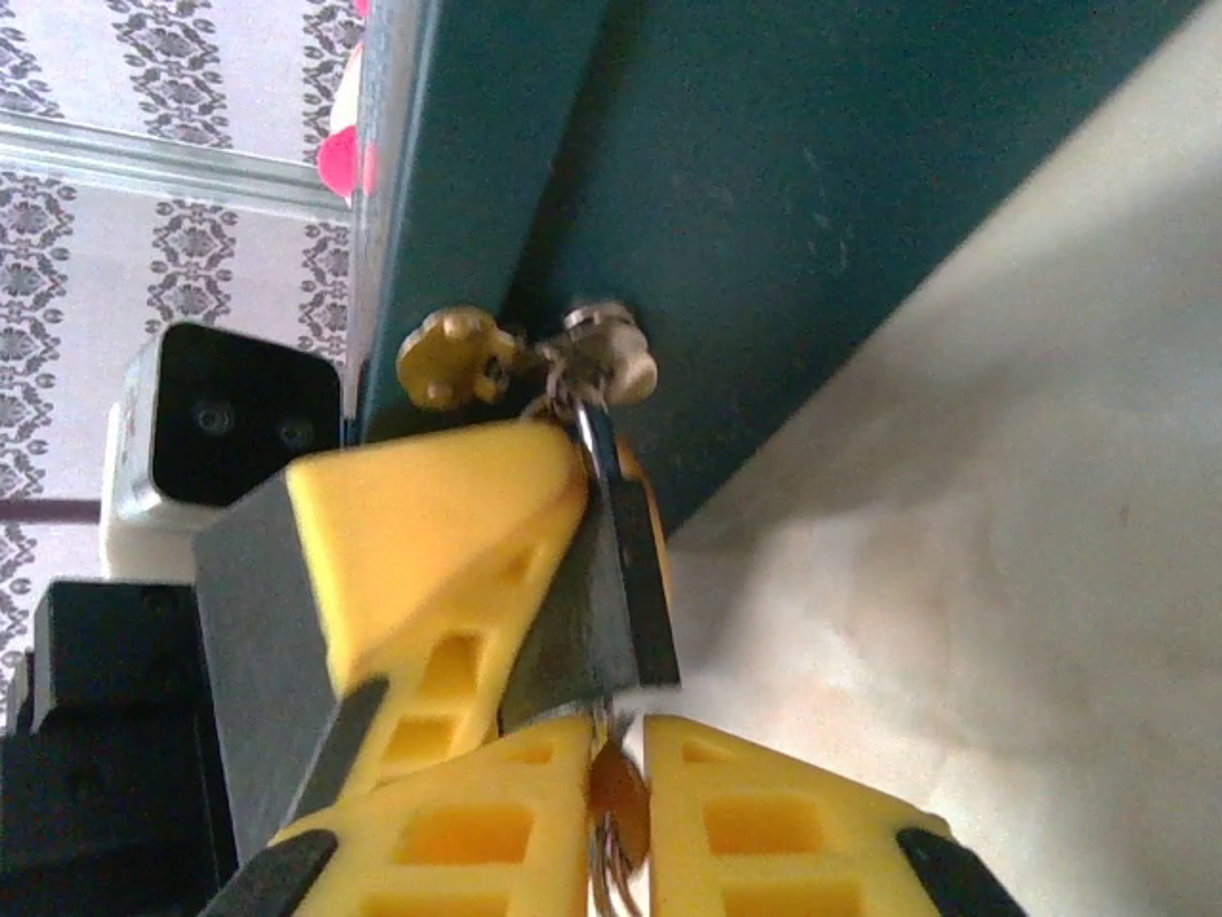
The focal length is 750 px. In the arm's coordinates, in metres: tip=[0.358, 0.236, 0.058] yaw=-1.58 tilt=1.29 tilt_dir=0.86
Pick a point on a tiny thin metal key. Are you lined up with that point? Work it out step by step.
Tiny thin metal key: at (611, 791)
Spot straight below the gripper: (904, 731)
Gap right in the picture ~ 0.004 m
Gap up in the picture ~ -0.004 m
Picture right, in the arm's axes = (cos(yaw), sin(yaw)) = (cos(-1.58), sin(-1.58)) = (-0.009, -1.000)
Picture up, in the arm's axes = (-sin(yaw), cos(yaw)) = (1.000, -0.009)
Move = gap right * picture right + gap up * picture up = 0.004 * (-0.009, -1.000) + (-0.004) * (1.000, -0.009) = (-0.004, -0.004) m
Goal = tip + move = (0.358, 0.236) + (-0.004, -0.004) = (0.354, 0.232) m
Distance to move = sqrt((-0.004)**2 + (-0.004)**2) = 0.006 m
Lined up (within 0.02 m)? 0.006 < 0.02, so yes
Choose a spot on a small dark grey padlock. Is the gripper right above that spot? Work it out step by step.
Small dark grey padlock: at (615, 595)
Spot straight below the gripper: (904, 731)
Gap right in the picture ~ 0.007 m (measured in the arm's xy plane; from this camera angle, the point appears left of the landing spot)
Gap up in the picture ~ 0.019 m
Picture right, in the arm's axes = (cos(yaw), sin(yaw)) = (cos(-1.58), sin(-1.58)) = (-0.009, -1.000)
Picture up, in the arm's axes = (-sin(yaw), cos(yaw)) = (1.000, -0.009)
Move = gap right * picture right + gap up * picture up = 0.007 * (-0.009, -1.000) + 0.019 * (1.000, -0.009) = (0.019, -0.007) m
Goal = tip + move = (0.358, 0.236) + (0.019, -0.007) = (0.377, 0.229) m
Distance to move = sqrt(0.019**2 + (-0.007)**2) = 0.02025 m
Lined up (within 0.02 m)? 0.02025 >= 0.02, so no
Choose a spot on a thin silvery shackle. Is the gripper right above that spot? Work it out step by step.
Thin silvery shackle: at (596, 430)
Spot straight below the gripper: (904, 731)
Gap right in the picture ~ 0.001 m
Gap up in the picture ~ 0.041 m
Picture right, in the arm's axes = (cos(yaw), sin(yaw)) = (cos(-1.58), sin(-1.58)) = (-0.009, -1.000)
Picture up, in the arm's axes = (-sin(yaw), cos(yaw)) = (1.000, -0.009)
Move = gap right * picture right + gap up * picture up = 0.001 * (-0.009, -1.000) + 0.041 * (1.000, -0.009) = (0.041, -0.001) m
Goal = tip + move = (0.358, 0.236) + (0.041, -0.001) = (0.399, 0.235) m
Distance to move = sqrt(0.041**2 + (-0.001)**2) = 0.041 m
Lined up (within 0.02 m)? 0.041 >= 0.02, so no
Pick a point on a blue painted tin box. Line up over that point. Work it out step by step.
Blue painted tin box: at (802, 172)
Spot straight below the gripper: (904, 731)
Gap right in the picture ~ 0.027 m (measured in the arm's xy plane; from this camera angle, the point appears left of the landing spot)
Gap up in the picture ~ 0.067 m
Picture right, in the arm's axes = (cos(yaw), sin(yaw)) = (cos(-1.58), sin(-1.58)) = (-0.009, -1.000)
Picture up, in the arm's axes = (-sin(yaw), cos(yaw)) = (1.000, -0.009)
Move = gap right * picture right + gap up * picture up = 0.027 * (-0.009, -1.000) + 0.067 * (1.000, -0.009) = (0.067, -0.028) m
Goal = tip + move = (0.358, 0.236) + (0.067, -0.028) = (0.425, 0.208) m
Distance to move = sqrt(0.067**2 + (-0.028)**2) = 0.073 m
Lined up already (within 0.02 m)? 0.073 >= 0.02, so no
